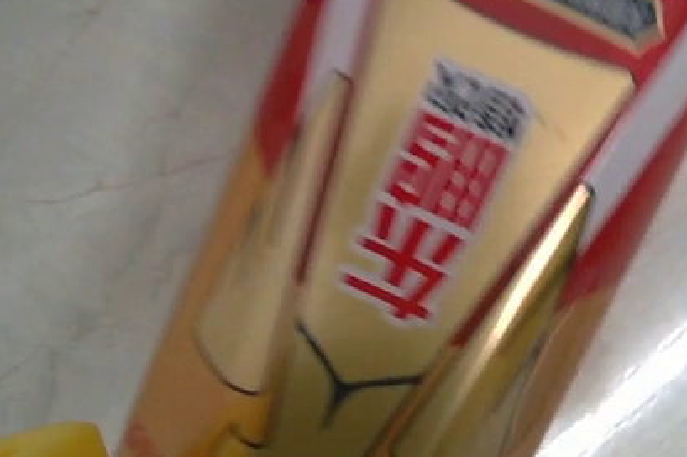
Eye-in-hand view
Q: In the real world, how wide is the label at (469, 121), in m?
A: around 0.014 m
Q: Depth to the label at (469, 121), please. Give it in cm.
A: around 8.6 cm
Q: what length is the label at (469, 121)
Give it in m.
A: around 0.033 m
